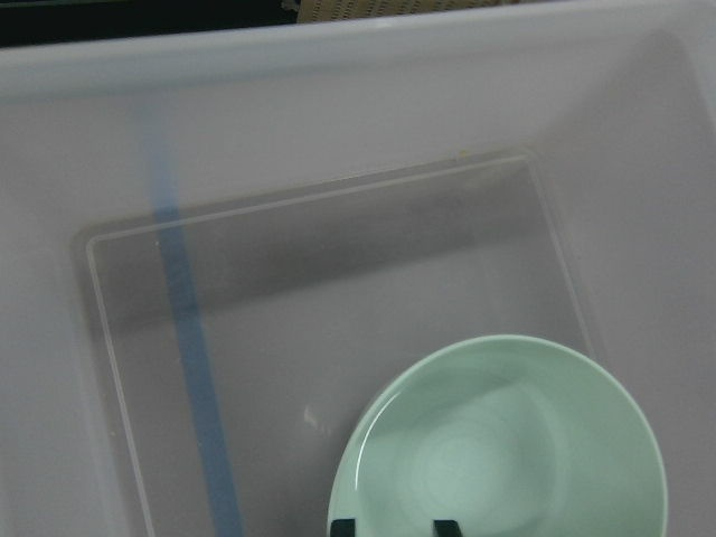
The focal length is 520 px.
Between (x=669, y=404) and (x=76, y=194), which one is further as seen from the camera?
(x=669, y=404)

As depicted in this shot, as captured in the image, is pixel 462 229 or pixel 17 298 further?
pixel 462 229

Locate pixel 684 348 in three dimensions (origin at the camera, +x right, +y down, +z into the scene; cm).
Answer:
(13.5, 3.2, 21.5)

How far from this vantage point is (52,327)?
0.638 feet

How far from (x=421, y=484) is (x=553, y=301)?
0.353ft

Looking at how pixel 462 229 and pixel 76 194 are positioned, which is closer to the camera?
pixel 76 194

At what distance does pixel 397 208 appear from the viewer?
0.241 meters

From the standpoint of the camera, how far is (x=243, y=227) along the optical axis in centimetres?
22.1

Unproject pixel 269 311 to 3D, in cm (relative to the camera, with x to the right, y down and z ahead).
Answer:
(-3.7, 1.7, 21.7)

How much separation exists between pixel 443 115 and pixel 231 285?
110 mm

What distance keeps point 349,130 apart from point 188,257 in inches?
3.29

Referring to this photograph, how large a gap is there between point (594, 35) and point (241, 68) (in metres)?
0.121

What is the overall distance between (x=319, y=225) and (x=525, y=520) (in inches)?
5.92

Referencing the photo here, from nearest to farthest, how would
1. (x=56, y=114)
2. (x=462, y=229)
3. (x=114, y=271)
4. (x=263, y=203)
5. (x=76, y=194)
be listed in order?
(x=56, y=114) → (x=76, y=194) → (x=114, y=271) → (x=263, y=203) → (x=462, y=229)

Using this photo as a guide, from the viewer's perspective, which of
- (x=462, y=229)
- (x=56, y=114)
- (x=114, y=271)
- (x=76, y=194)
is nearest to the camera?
(x=56, y=114)

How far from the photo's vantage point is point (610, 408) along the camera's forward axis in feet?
0.641

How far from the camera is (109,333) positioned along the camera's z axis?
0.200 metres

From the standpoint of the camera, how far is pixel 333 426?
215mm

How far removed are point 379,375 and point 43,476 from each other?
13.1 centimetres

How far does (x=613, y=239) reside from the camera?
235 mm

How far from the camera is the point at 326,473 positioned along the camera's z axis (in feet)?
0.692

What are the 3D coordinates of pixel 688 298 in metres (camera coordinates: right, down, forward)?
(0.132, 0.011, 0.208)

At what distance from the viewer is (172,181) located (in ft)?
0.636
